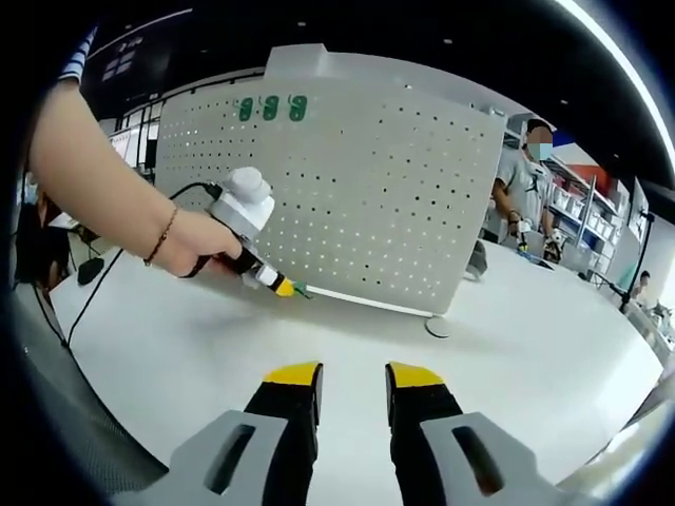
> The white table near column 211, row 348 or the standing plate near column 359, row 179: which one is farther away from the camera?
the standing plate
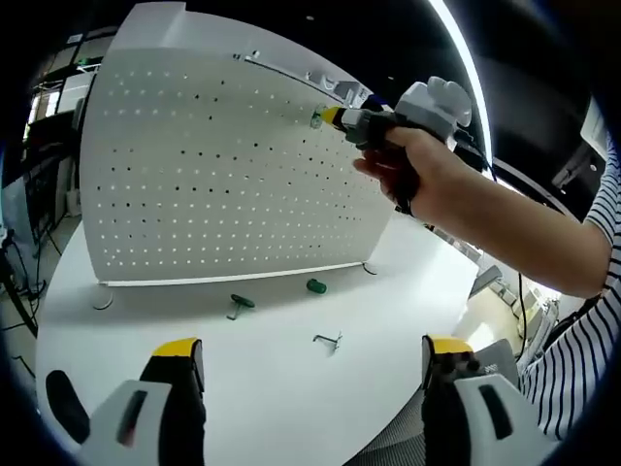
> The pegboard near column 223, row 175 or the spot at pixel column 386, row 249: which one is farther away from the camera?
the spot at pixel column 386, row 249
